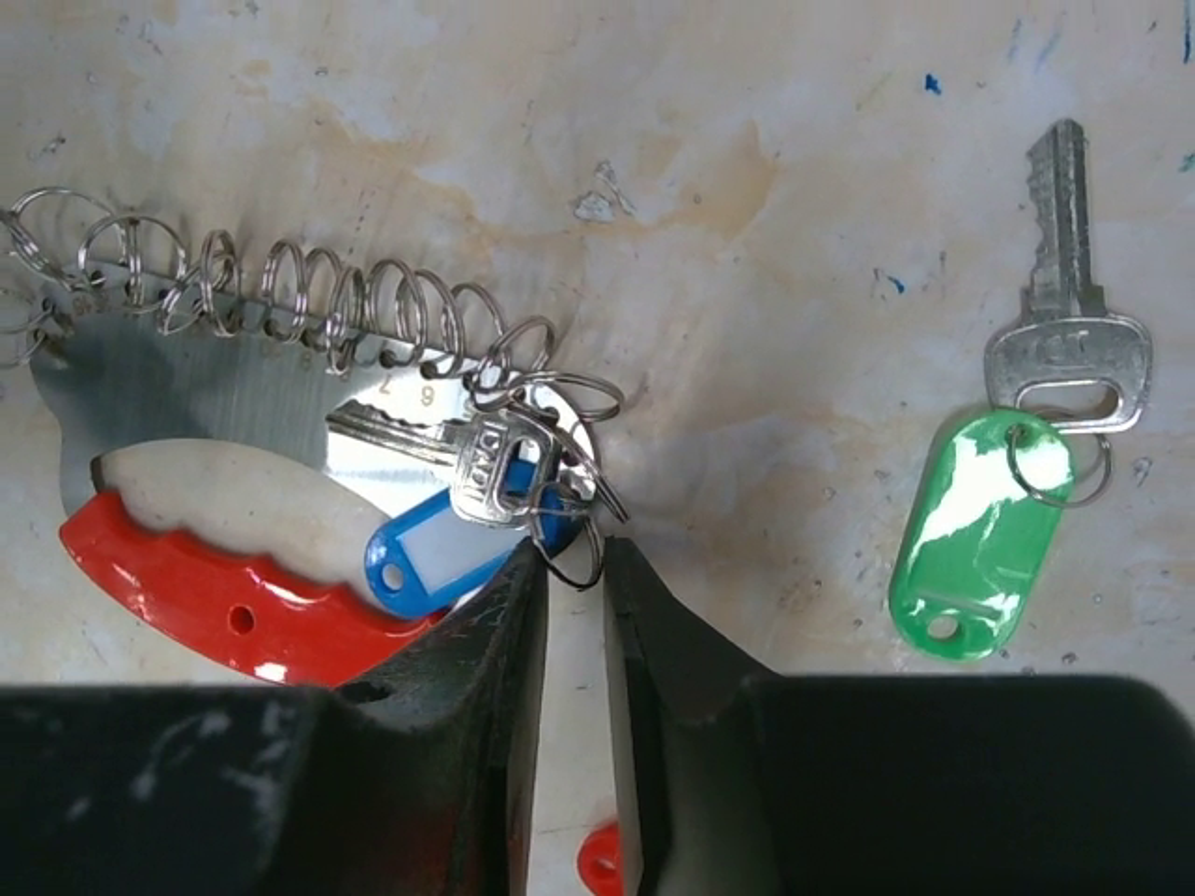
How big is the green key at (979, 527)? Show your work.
True size ≈ 4.8 cm
Endpoints: (930, 651), (1025, 414)
Apparent size = √((1025 − 930)² + (651 − 414)²) = 255 px
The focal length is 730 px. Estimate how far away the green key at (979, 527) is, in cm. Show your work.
Distance = focal length × true size ÷ apparent size = 730 × 4.8 ÷ 255 = 13.7 cm
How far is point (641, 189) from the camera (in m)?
0.142
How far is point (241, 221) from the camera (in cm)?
16.5
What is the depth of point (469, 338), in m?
0.155
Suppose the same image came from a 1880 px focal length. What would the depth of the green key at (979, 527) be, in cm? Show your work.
Distance = focal length × true size ÷ apparent size = 1880 × 4.8 ÷ 255 = 35.4 cm
